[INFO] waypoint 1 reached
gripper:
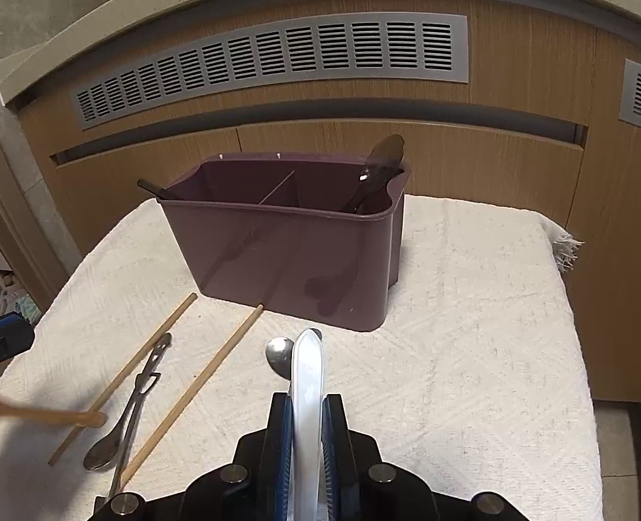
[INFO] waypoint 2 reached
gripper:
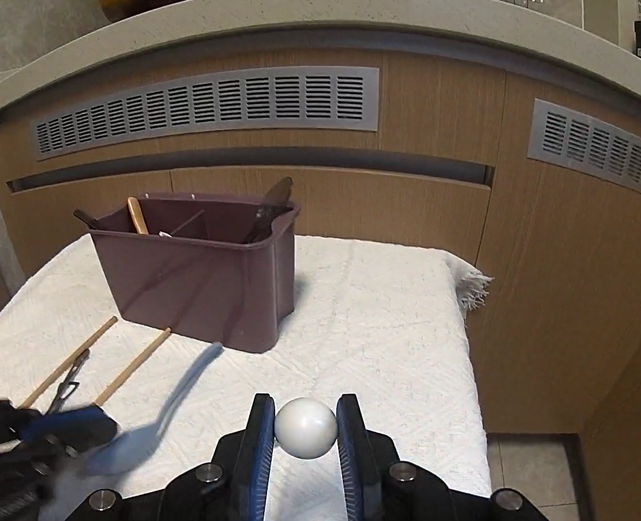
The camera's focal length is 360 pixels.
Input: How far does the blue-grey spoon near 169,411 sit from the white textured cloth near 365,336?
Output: In the real scene, the white textured cloth near 365,336 and the blue-grey spoon near 169,411 are separated by 179 millimeters, point to point.
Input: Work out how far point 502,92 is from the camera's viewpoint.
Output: As far as I can tell, point 502,92 is 356 millimeters from the camera.
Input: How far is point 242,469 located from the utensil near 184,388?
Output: From point 242,469 to the utensil near 184,388 it is 210 millimeters.
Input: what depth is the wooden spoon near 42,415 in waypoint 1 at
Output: The distance from the camera to the wooden spoon near 42,415 in waypoint 1 is 213 millimeters.
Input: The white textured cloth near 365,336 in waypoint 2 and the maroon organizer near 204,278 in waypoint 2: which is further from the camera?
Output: Of the white textured cloth near 365,336 in waypoint 2 and the maroon organizer near 204,278 in waypoint 2, the one farther from the camera is the white textured cloth.
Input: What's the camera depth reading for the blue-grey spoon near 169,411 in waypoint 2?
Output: The distance between the lens and the blue-grey spoon near 169,411 in waypoint 2 is 234 millimeters.
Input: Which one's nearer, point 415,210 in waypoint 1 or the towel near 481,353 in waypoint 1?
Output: The nearer to the camera, of point 415,210 in waypoint 1 and the towel near 481,353 in waypoint 1, is the towel near 481,353 in waypoint 1.
